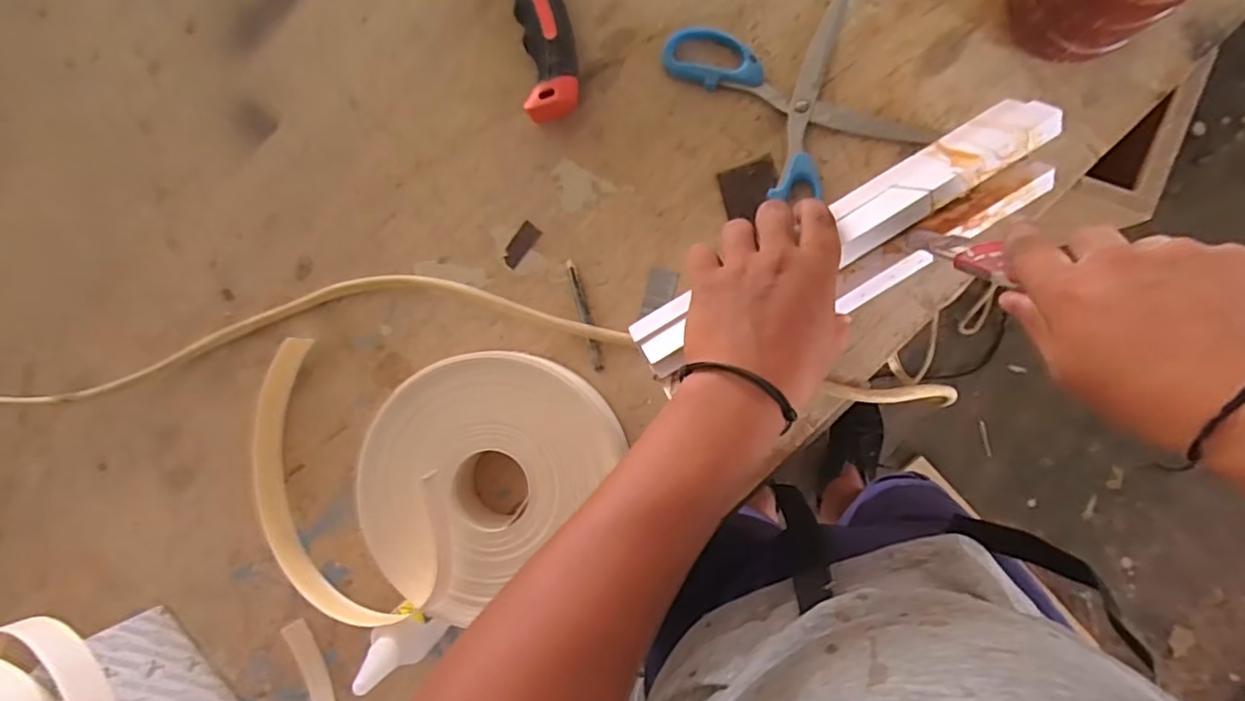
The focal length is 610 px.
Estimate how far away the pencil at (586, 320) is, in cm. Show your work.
Edges: (570, 259), (600, 372)
Real size across the line of sight ≈ 8.2 cm
Size in the image = √((600 - 570)² + (372 - 259)²) = 117 px
Distance from the camera = focal length × real size / size in the image = 610 × 8.2 / 117 = 42.8 cm
